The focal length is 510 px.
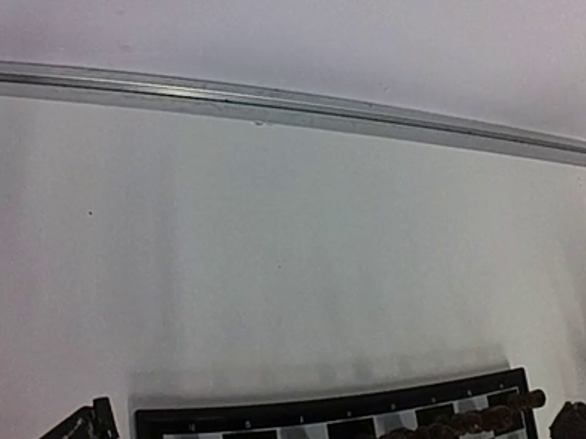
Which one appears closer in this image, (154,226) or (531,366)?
(154,226)

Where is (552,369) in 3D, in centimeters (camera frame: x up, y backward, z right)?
(-13.2, -38.6, 21.8)

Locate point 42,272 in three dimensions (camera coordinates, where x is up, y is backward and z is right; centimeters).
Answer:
(-3.4, -28.3, -15.1)

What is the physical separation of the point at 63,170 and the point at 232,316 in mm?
145

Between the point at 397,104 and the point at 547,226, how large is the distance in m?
0.190

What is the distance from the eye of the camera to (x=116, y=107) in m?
0.348

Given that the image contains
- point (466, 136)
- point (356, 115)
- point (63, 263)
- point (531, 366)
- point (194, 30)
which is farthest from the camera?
point (466, 136)

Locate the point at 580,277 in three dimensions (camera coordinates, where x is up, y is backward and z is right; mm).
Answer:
(-61, -445, 280)

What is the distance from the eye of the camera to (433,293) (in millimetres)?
375

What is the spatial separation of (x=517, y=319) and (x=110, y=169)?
0.337m

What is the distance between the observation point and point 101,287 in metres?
0.293

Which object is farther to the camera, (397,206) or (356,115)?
(356,115)

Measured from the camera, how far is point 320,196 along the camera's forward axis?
376 millimetres

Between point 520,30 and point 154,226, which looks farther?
point 520,30

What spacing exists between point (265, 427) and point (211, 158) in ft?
0.607

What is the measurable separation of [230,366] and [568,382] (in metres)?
0.293

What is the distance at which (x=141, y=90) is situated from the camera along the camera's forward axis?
371 mm

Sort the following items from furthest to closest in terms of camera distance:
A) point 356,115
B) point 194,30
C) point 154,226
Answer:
1. point 356,115
2. point 194,30
3. point 154,226

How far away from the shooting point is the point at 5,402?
24.4cm

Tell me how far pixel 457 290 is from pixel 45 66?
36.4 centimetres

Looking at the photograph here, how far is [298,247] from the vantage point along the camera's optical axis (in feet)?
1.157

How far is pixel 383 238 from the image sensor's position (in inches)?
14.99

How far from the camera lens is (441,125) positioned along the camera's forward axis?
0.484 m
